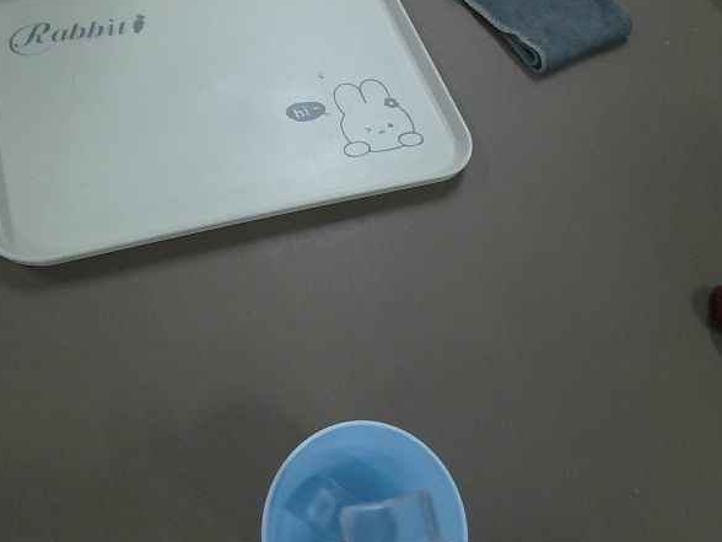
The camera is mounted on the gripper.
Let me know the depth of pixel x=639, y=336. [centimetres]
36.9 centimetres.
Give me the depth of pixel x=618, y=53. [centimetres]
49.4 centimetres.
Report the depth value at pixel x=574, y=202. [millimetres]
408 millimetres.
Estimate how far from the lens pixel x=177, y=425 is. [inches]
11.3 inches.
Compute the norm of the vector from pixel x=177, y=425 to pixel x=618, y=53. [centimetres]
46.0 centimetres.
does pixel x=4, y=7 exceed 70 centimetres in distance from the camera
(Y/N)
N.
